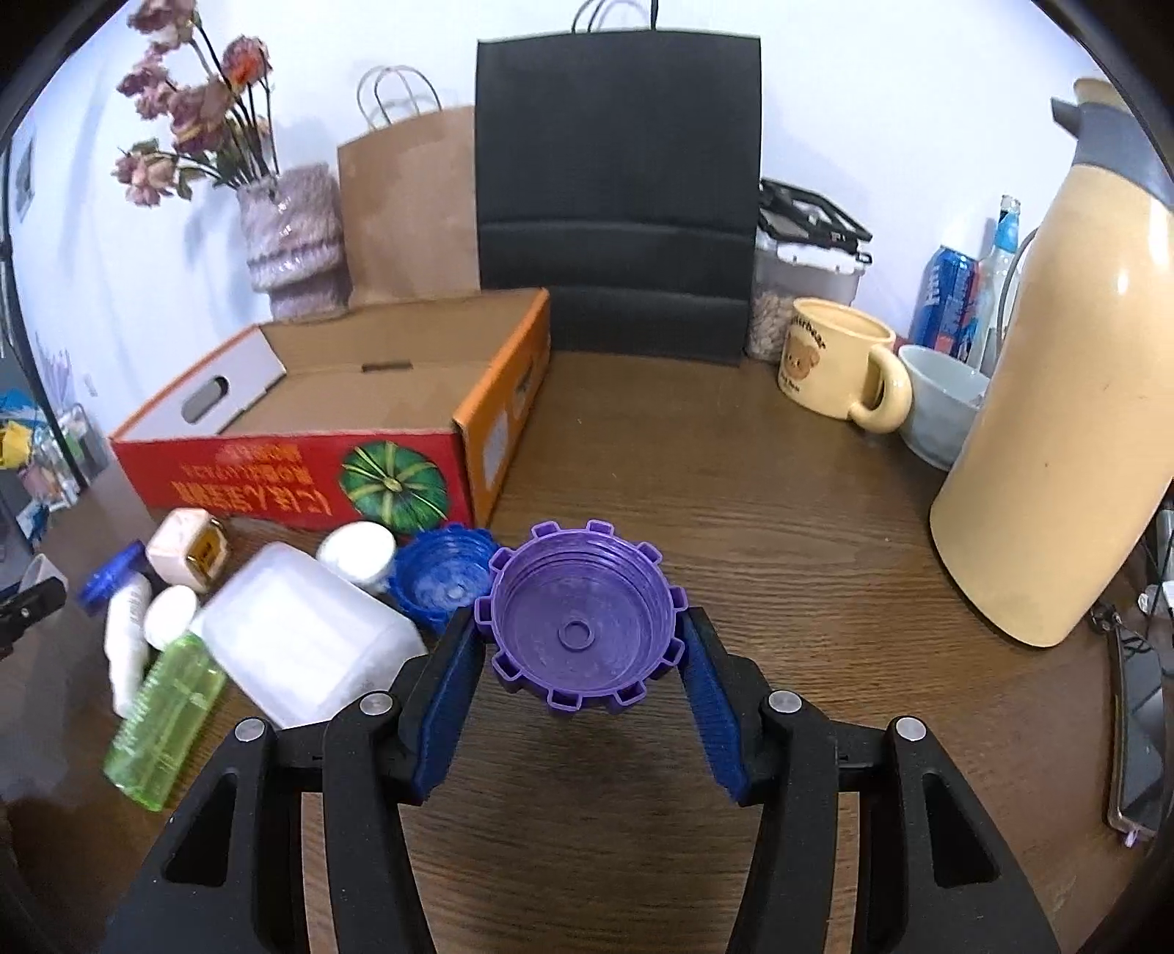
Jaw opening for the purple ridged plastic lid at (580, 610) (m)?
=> 0.050
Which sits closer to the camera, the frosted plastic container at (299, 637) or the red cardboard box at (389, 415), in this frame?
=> frosted plastic container
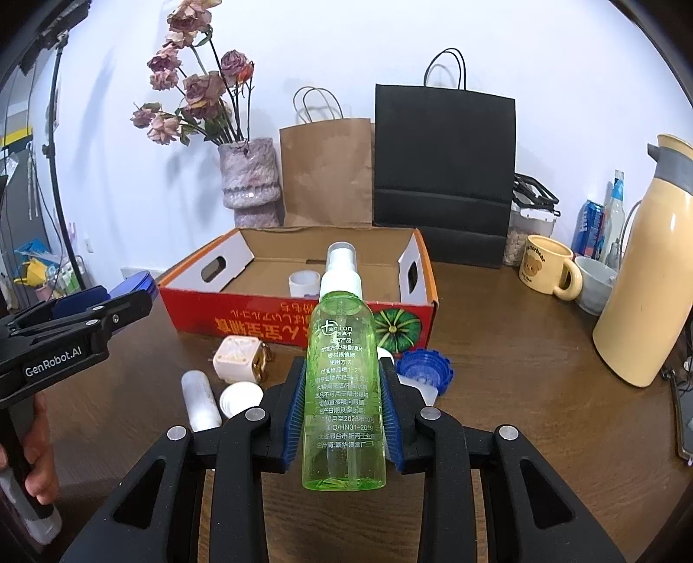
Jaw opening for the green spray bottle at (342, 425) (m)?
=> 0.028
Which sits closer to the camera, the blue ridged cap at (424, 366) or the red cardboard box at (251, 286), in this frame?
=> blue ridged cap
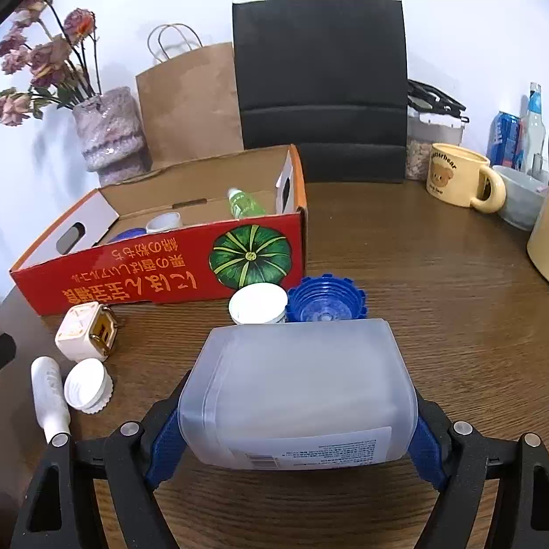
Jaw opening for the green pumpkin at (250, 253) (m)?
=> 0.057
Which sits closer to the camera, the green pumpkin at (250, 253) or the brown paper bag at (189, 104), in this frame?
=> green pumpkin
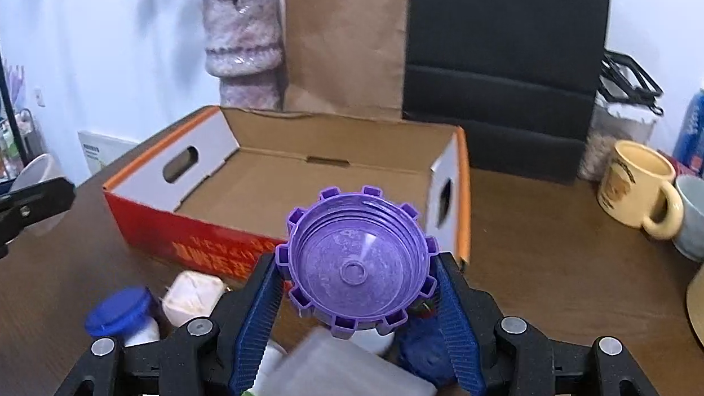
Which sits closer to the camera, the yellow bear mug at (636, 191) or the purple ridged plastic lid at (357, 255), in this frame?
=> purple ridged plastic lid
